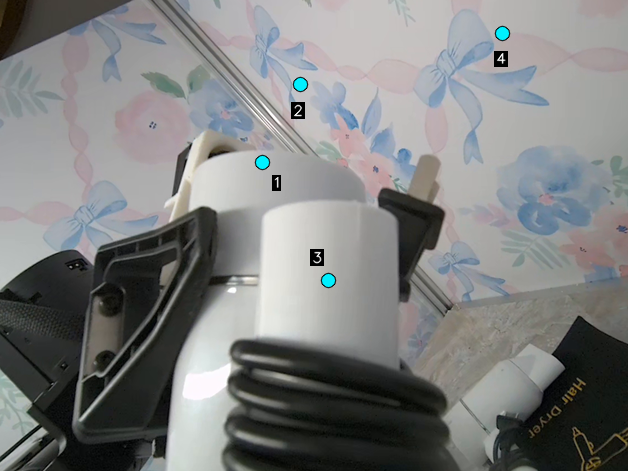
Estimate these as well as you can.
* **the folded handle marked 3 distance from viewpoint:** 78 millimetres
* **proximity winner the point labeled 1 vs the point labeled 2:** The point labeled 1
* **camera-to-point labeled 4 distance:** 453 millimetres
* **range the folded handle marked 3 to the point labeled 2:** 784 millimetres
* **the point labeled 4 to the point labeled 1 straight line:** 464 millimetres
